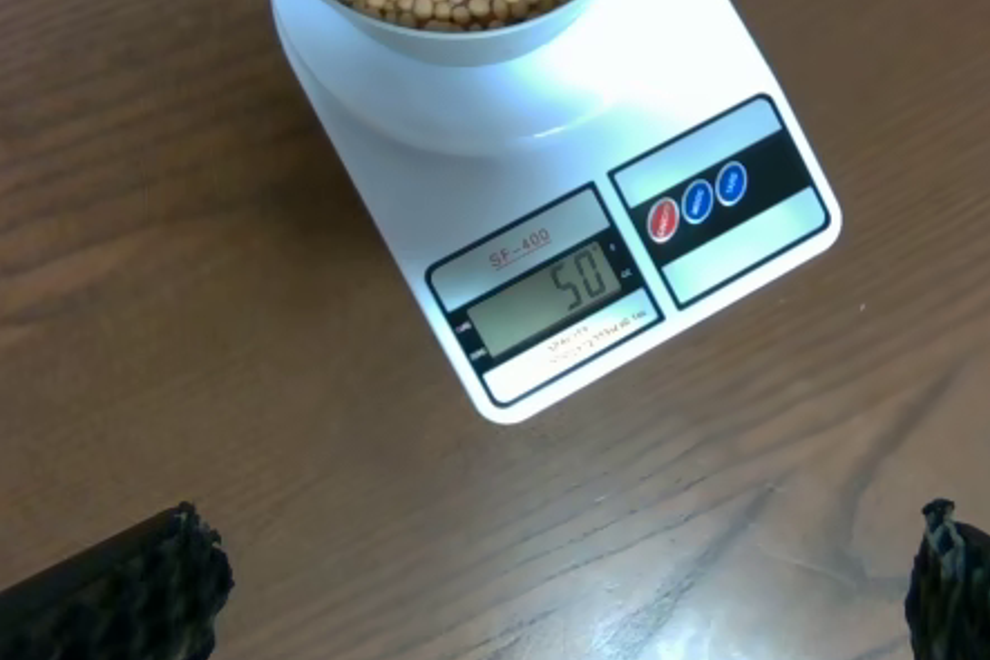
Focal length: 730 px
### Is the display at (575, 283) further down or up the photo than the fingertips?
Up.

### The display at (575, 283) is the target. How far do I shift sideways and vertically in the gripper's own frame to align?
0.1 centimeters to the right and 3.3 centimeters down.

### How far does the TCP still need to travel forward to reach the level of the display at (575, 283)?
Approx. 16.2 centimeters.

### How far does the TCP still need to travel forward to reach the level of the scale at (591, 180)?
Approx. 17.9 centimeters.

